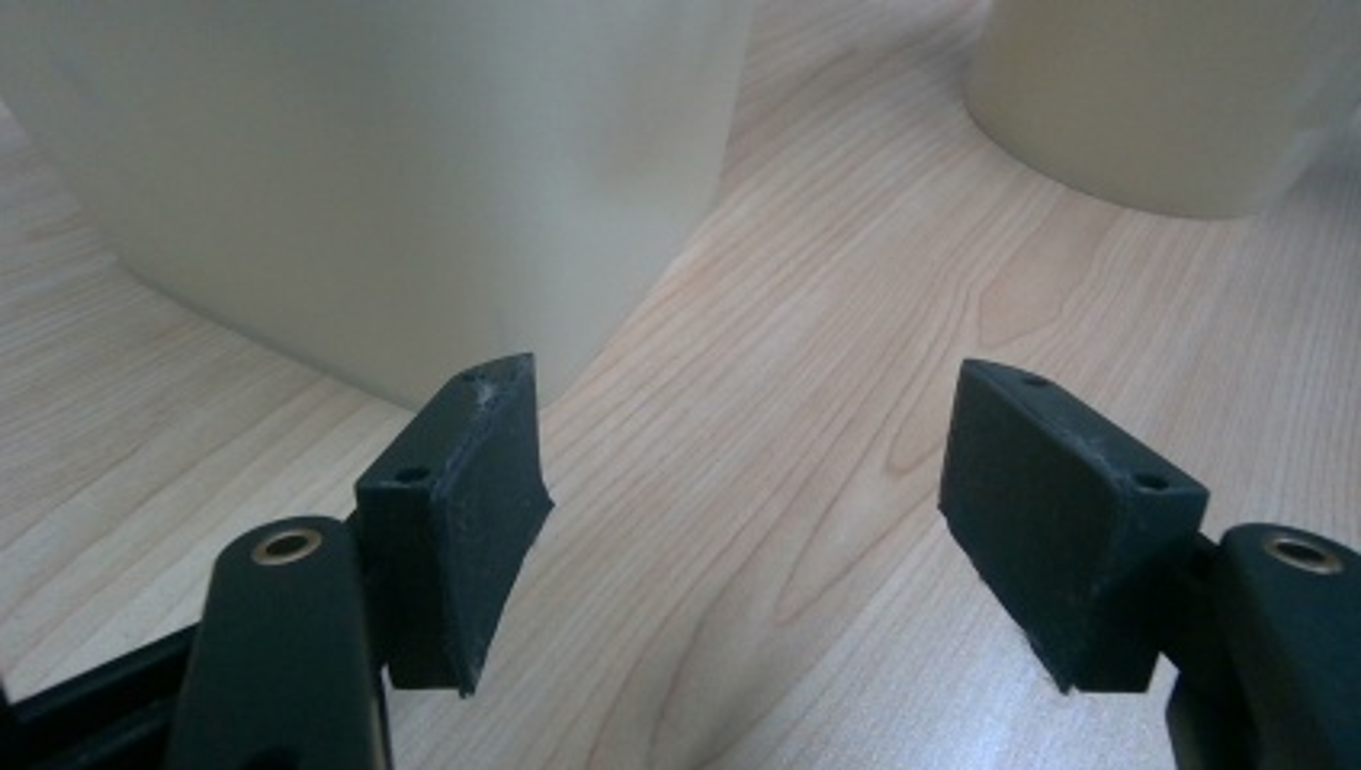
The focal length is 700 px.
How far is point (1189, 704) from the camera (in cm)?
6.6
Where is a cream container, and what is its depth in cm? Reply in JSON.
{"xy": [370, 178], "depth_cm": 11.7}
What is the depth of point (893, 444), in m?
0.18
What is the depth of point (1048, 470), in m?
0.08
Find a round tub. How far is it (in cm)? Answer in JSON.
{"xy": [1157, 97], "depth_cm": 23.2}
